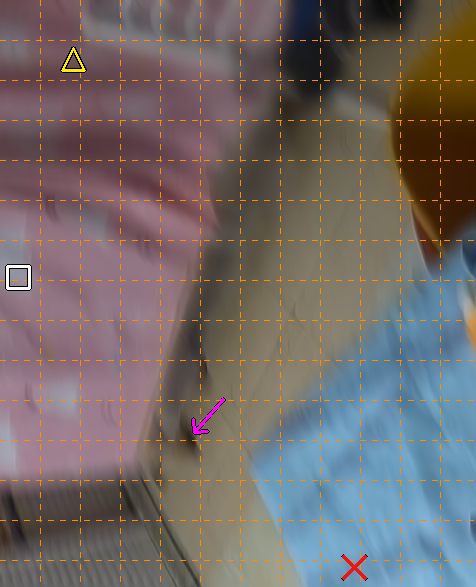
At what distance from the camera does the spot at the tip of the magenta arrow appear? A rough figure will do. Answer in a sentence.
From the lens, the spot at the tip of the magenta arrow is about 2.0 m away.
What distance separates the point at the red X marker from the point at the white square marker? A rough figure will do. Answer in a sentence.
Taking depth into account, the point at the red X marker and the point at the white square marker are 1.2 m apart.
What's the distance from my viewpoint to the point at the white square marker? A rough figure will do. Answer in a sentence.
The estimated depth of the point at the white square marker from the camera is 1.3 m.
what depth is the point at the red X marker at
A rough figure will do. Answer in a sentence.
The distance between the lens and the point at the red X marker is 0.3 m.
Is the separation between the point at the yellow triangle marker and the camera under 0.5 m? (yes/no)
No
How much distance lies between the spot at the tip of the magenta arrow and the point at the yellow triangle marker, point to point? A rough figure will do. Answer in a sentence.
distance from the spot at the tip of the magenta arrow to the point at the yellow triangle marker is roughly 1.4 m
